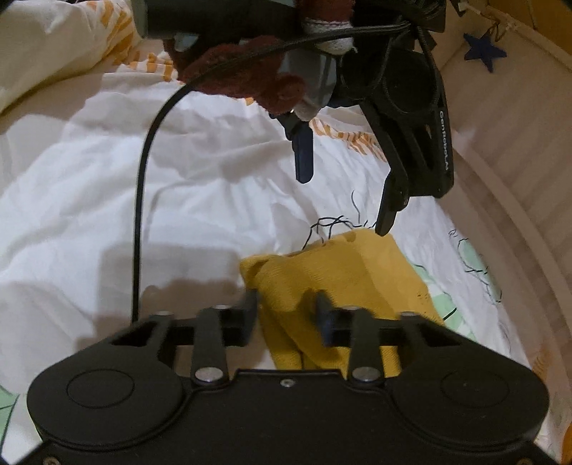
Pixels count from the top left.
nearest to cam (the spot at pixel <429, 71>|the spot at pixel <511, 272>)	spot at pixel <429, 71>
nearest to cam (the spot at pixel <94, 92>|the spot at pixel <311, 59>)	spot at pixel <311, 59>
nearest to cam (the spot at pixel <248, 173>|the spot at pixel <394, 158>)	spot at pixel <394, 158>
